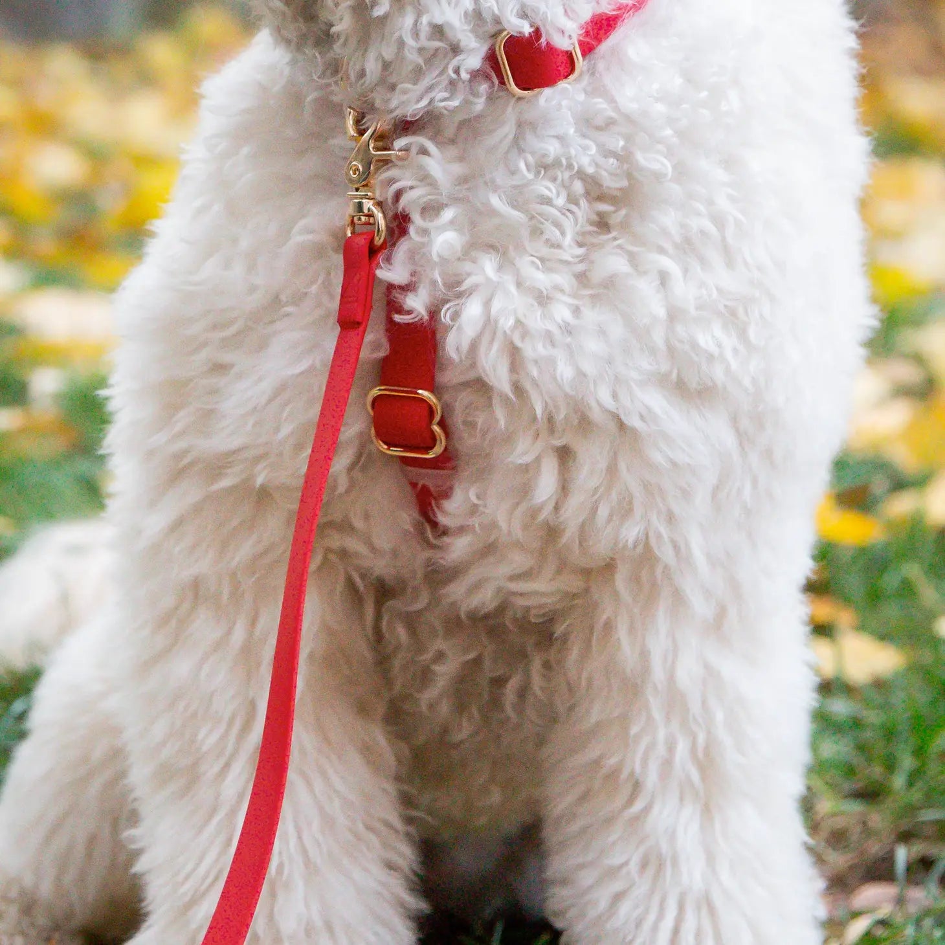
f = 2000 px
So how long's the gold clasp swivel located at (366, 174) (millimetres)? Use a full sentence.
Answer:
In the real world, the longest dimension of the gold clasp swivel located at (366, 174) is about 57 mm.
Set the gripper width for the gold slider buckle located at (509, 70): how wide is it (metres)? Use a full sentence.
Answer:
The gold slider buckle located at (509, 70) is roughly 0.04 m across.
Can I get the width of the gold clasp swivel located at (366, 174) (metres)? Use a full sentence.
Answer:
The true width of the gold clasp swivel located at (366, 174) is 0.03 m.
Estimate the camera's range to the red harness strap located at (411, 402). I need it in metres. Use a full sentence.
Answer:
The camera sees the red harness strap located at (411, 402) at a depth of 0.85 m.
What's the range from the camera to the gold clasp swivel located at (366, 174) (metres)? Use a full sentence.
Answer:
The camera sees the gold clasp swivel located at (366, 174) at a depth of 0.85 m.
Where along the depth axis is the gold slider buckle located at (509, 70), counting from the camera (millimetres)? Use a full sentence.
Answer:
Measured from the camera, the gold slider buckle located at (509, 70) is 849 mm away.
